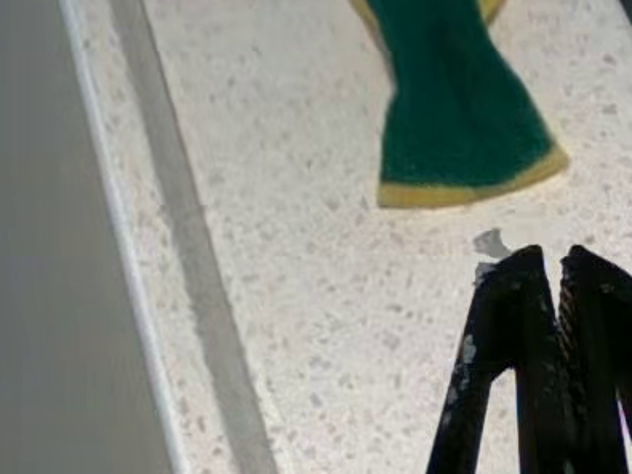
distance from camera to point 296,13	39 cm
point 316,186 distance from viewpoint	36 cm
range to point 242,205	36 cm
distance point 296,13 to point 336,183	7 cm
